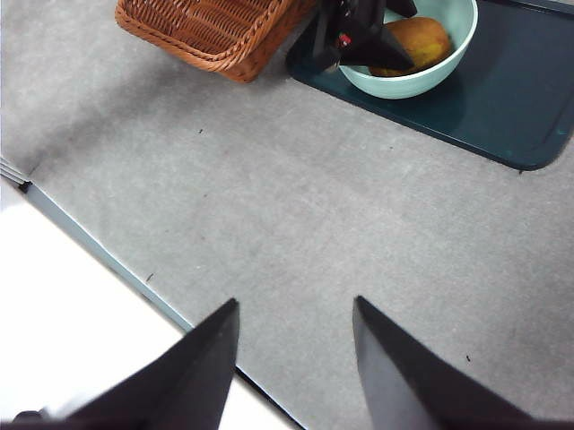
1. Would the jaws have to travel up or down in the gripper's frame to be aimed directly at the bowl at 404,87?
You'd move up.
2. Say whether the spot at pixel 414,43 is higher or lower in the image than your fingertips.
In the image, the spot at pixel 414,43 appears higher than the fingertips.
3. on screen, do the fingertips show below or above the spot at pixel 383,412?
The fingertips appear above the spot at pixel 383,412 in the image.
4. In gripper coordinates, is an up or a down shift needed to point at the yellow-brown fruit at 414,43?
The gripper should go up.
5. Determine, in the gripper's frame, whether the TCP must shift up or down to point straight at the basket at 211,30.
Go up.
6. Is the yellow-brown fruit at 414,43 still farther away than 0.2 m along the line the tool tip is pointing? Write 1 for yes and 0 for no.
1
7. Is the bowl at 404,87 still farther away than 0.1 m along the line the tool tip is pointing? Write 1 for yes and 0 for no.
1
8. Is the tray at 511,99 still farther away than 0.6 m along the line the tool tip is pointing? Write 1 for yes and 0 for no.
0
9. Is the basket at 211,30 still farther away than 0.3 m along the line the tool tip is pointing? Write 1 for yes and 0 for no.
1
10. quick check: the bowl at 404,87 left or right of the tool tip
Should be right.
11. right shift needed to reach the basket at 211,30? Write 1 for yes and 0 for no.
0
